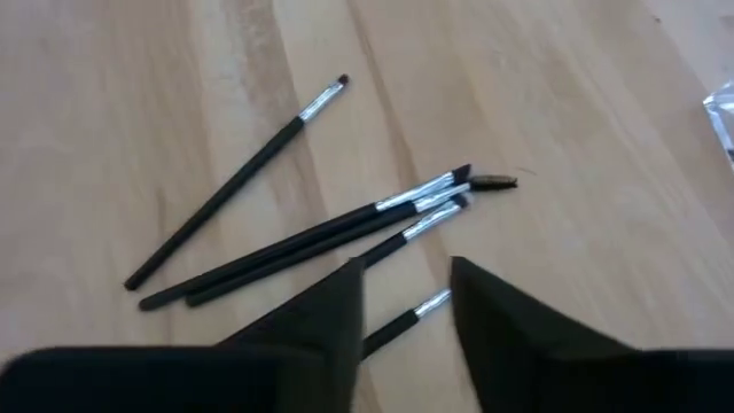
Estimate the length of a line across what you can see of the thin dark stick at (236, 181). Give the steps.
True span ≈ 13.9 cm
Opposite edges: (126, 288), (346, 77)
Apparent span = √((346 − 126)² + (288 − 77)²) = 305 px
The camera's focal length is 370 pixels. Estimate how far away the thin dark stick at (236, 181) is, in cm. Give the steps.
Depth = focal length × true span / apparent span = 370 × 13.9 / 305 = 16.9 cm
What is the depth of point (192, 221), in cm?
15.7
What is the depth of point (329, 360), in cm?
6.0
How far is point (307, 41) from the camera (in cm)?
20.2
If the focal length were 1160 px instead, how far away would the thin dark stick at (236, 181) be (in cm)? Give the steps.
Depth = focal length × true span / apparent span = 1160 × 13.9 / 305 = 52.9 cm
